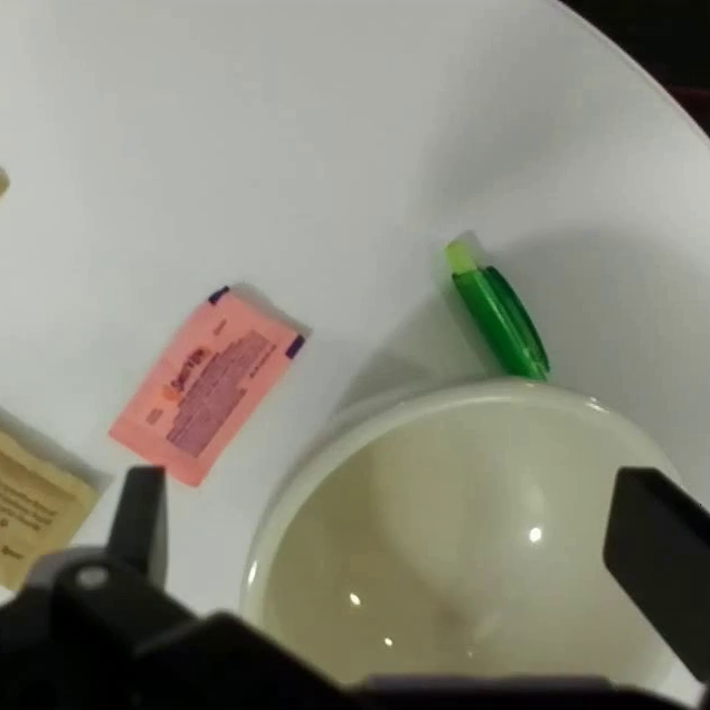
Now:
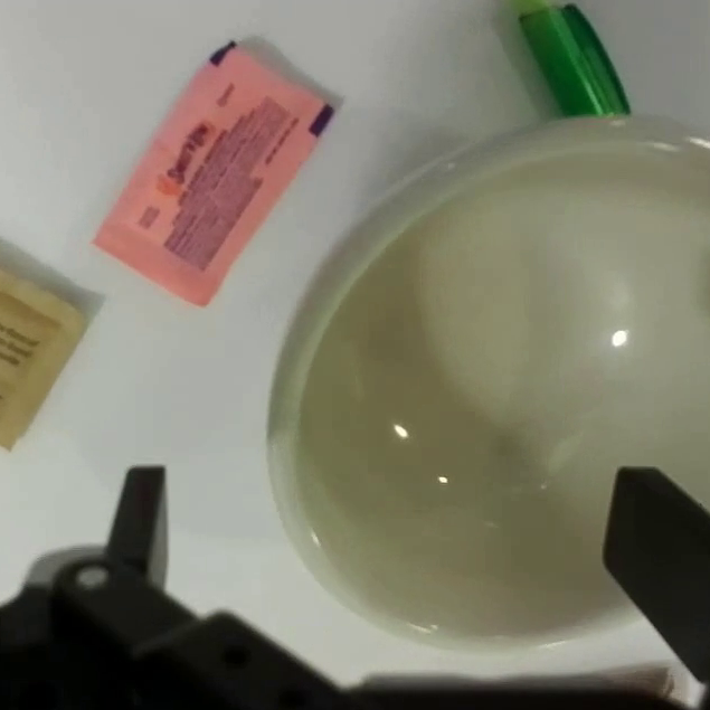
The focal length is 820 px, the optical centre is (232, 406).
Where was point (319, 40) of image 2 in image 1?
[293, 289]
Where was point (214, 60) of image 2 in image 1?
[211, 301]
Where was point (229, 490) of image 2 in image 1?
hidden
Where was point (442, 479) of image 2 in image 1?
[388, 641]
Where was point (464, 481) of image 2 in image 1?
[407, 644]
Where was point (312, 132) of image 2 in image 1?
[287, 355]
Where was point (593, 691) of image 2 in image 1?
on the gripper
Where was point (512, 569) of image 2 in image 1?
out of view
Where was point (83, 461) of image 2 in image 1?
hidden
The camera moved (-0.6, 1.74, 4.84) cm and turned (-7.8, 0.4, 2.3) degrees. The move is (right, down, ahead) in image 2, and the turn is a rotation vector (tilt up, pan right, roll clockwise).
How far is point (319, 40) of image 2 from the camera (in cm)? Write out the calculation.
Match in image 1: (293, 289)
Lens distortion: small
With the camera's turn undone = (293, 289) rotated by (7.8, -0.4, -2.3) degrees = (282, 170)
Shift in y = 170 − 40 = 130 px
Pixels from centre = 170 − 406 = -236 px
Depth = (focal length × move down − pixels from centre × move ahead) / shift = (820 × 1.74 − (-236) × 4.84) / 130 = (1426.8 − (-1142.24)) / 130 = 2569.04 / 130 = 19.8 cm
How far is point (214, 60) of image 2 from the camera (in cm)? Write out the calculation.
Match in image 1: (211, 301)
Lens distortion: small
With the camera's turn undone = (211, 301) rotated by (7.8, -0.4, -2.3) degrees = (198, 186)
Shift in y = 186 − 60 = 126 px
Pixels from centre = 186 − 406 = -220 px
Depth = (focal length × move down − pixels from centre × move ahead) / shift = (820 × 1.74 − (-220) × 4.84) / 126 = (1426.8 − (-1064.8)) / 126 = 2491.6 / 126 = 19.8 cm
